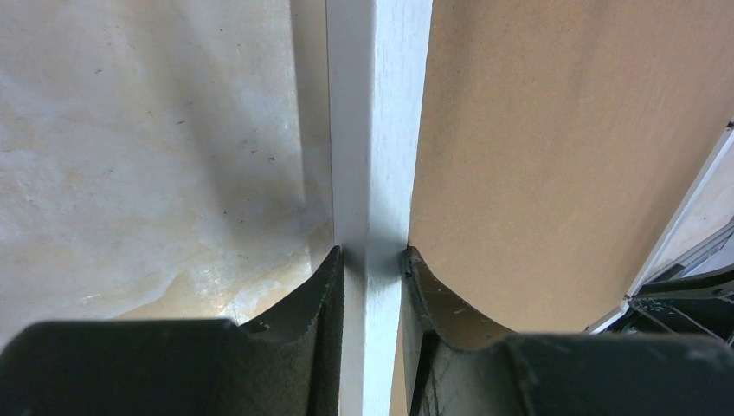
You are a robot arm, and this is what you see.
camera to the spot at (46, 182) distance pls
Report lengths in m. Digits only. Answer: 0.089
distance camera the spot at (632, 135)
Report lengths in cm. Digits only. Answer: 26.3
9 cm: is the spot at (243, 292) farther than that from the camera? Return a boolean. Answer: true
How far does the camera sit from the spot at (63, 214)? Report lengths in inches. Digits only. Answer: 3.7
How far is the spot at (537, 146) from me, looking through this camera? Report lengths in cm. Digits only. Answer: 20.0
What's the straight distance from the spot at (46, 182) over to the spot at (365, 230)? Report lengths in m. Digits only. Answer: 0.084
